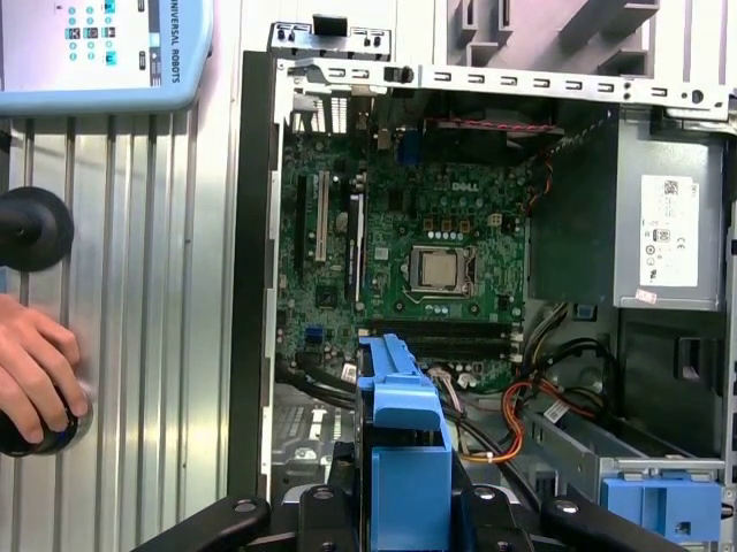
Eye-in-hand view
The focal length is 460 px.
depth to the spot at pixel (378, 248):
44.7 cm.
3D distance between the spot at pixel (665, 329) and the spot at pixel (332, 246):
31.0 cm.
camera depth of the spot at pixel (346, 414):
42.7 cm.
the spot at pixel (665, 329) depth (from camera):
39.9 cm.
camera depth of the spot at pixel (116, 510):
45.2 cm.
range to the spot at pixel (90, 347):
45.1 cm.
the spot at pixel (332, 246) z-depth:
44.1 cm.
